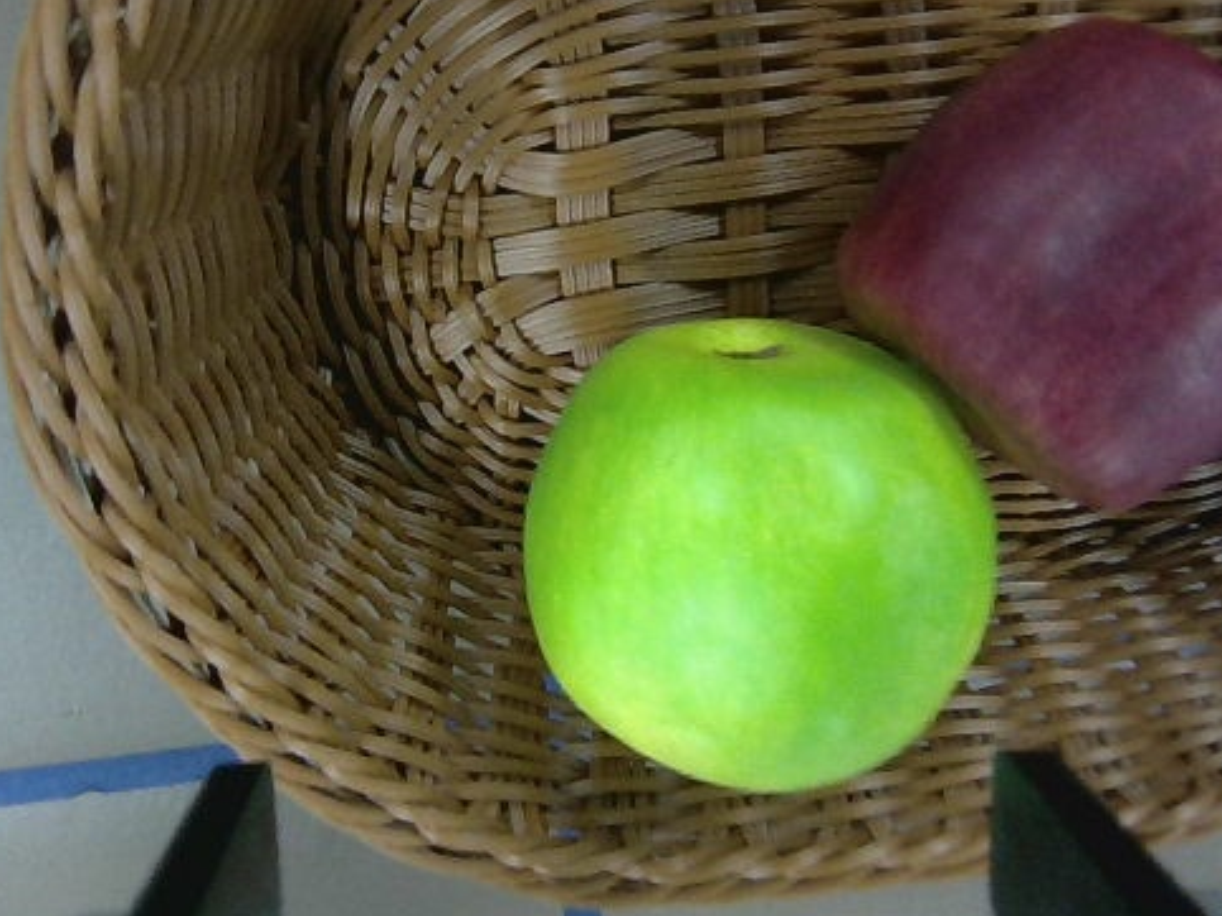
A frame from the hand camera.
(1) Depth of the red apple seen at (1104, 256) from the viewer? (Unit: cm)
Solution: 17.7
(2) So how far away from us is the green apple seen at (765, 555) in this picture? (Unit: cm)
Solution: 17.9
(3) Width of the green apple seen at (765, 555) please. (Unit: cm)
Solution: 7.8
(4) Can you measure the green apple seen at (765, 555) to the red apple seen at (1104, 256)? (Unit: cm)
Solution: 6.8
